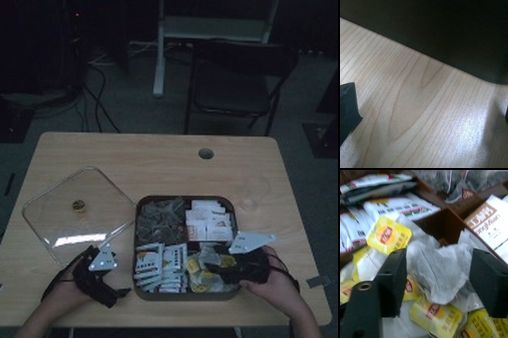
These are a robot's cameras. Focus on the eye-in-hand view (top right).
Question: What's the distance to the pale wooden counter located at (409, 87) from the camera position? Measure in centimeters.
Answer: 10.3 cm

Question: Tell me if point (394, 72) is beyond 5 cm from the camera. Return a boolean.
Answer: true

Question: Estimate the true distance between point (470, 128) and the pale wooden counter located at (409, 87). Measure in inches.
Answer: 1.8 in

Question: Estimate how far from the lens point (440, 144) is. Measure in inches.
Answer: 3.5 in

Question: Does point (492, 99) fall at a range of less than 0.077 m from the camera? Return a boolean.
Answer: false

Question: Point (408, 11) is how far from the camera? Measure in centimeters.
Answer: 8.6 cm

